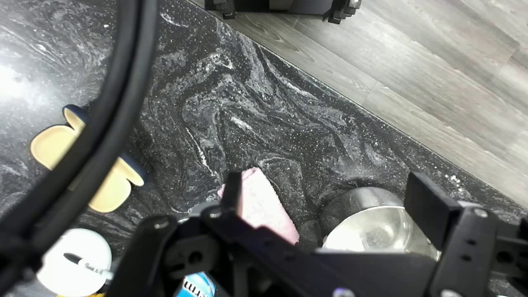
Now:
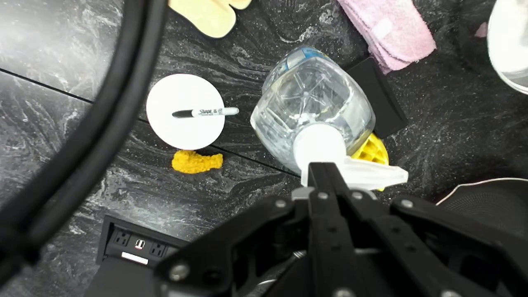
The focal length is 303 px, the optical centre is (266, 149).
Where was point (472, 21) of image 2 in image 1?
[327, 226]
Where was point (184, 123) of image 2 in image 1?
[71, 268]
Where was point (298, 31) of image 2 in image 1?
[187, 206]
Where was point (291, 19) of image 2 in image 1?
[181, 195]
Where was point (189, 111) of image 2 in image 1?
[78, 259]
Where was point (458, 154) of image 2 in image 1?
out of view
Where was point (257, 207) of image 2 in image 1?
on the gripper
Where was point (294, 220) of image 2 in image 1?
on the gripper
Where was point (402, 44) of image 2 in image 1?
hidden
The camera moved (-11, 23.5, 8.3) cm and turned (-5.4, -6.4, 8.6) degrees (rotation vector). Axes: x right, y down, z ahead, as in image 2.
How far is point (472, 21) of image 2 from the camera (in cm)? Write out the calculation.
Same point in image 1: (327, 226)
Lens distortion: small
Corrected for the turn = (327, 226) rotated by (5.4, 6.4, -8.6) degrees = (371, 186)
Disparity in y = 186 - 21 = 165 px
Pixels from centre = 186 - 149 = 37 px
Depth = (focal length × move down - pixels from centre × move ahead) / disparity = (303 × 23.5 - 37 × 8.3) / 165 = (7120.5 - 307.1) / 165 = 6813.4 / 165 = 41.3 cm
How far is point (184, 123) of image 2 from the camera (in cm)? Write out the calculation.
Same point in image 1: (71, 268)
Lens distortion: small
Corrected for the turn = (71, 268) rotated by (5.4, 6.4, -8.6) degrees = (137, 253)
Disparity in y = 253 - 123 = 130 px
Pixels from centre = 253 - 149 = 104 px
Depth = (focal length × move down - pixels from centre × move ahead) / disparity = (303 × 23.5 - 104 × 8.3) / 130 = (7120.5 - 863.2) / 130 = 6257.3 / 130 = 48.1 cm
